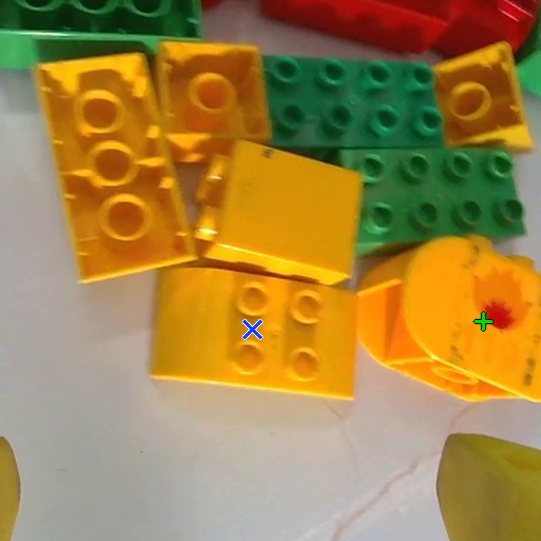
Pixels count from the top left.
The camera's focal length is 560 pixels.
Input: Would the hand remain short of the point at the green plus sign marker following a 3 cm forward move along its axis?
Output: yes
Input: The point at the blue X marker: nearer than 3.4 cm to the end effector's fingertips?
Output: no
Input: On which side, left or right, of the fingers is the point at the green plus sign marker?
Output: right
